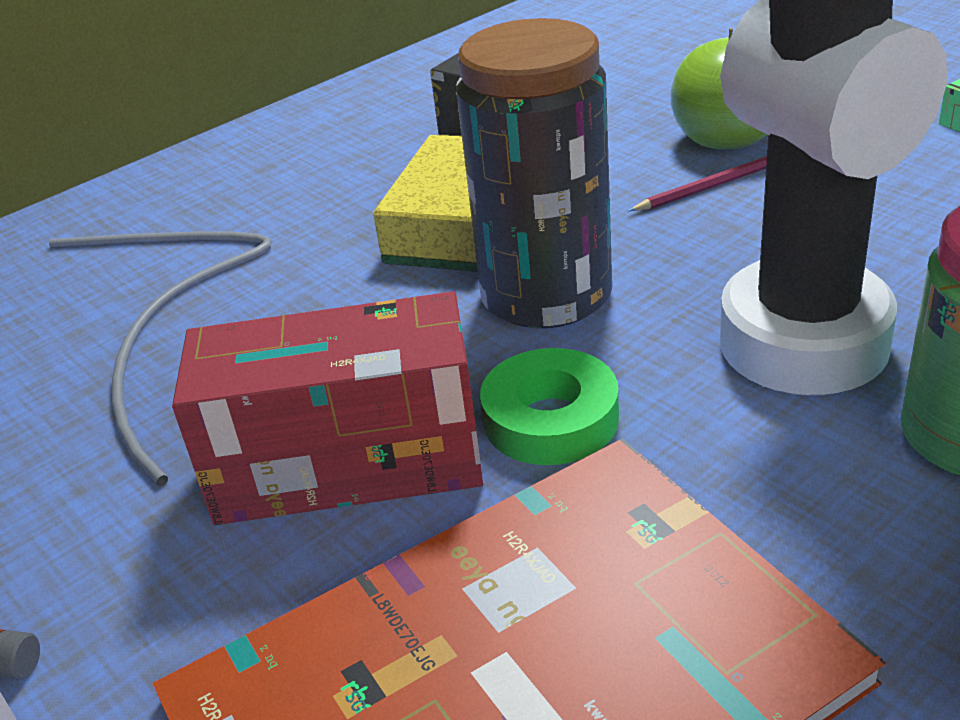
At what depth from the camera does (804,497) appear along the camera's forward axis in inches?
19.46

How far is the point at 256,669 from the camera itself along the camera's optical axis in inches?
17.00

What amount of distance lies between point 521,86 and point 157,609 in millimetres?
293

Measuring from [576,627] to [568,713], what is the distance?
39 mm

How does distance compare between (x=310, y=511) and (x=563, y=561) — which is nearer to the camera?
(x=563, y=561)

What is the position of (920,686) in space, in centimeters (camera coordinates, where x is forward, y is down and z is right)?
(41.2, 12.3, 16.6)

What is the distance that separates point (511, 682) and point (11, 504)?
0.920 feet

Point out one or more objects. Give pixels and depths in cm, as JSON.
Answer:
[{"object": "book", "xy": [549, 623], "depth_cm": 43.6}, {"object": "jar", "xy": [537, 169], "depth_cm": 54.9}]

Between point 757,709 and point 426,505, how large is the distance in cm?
18.2

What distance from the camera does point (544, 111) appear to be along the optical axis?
1.742 feet

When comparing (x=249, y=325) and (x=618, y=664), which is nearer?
(x=618, y=664)

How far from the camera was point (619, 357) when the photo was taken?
1.932ft

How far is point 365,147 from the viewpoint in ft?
2.697

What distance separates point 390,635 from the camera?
43.9cm

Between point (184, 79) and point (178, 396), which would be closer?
point (178, 396)

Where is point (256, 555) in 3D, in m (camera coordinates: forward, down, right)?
(0.499, 0.089, -0.102)

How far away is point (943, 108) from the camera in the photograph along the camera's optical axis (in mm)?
752

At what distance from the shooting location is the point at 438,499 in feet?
1.694
